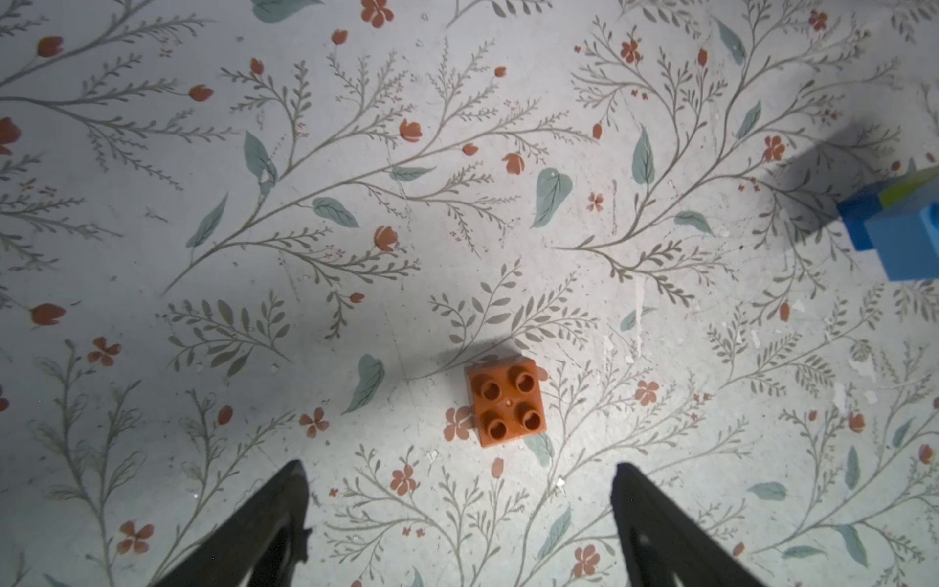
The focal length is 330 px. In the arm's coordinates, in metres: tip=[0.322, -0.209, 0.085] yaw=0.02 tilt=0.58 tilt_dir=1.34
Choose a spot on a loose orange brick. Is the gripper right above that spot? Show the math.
Loose orange brick: pixel (506, 401)
Where the gripper would land: (447, 416)
Offset right in the image ≈ 0.025 m
Offset up in the image ≈ 0.010 m
Image right, in the arm's axes = (cos(yaw), sin(yaw)) = (cos(0.02), sin(0.02)) = (1.000, 0.020)
Image up, in the arm's axes = (-sin(yaw), cos(yaw)) = (-0.020, 1.000)
Move = offset right × image right + offset up × image up = 0.025 × (1.000, 0.020) + 0.010 × (-0.020, 1.000) = (0.025, 0.011) m
New position = tip + move = (0.322, -0.209) + (0.025, 0.011) = (0.347, -0.198) m
Distance to move = √(0.025² + 0.011²) = 0.027 m
Lined up (within 0.02 m)? 0.027 ≥ 0.02, so no
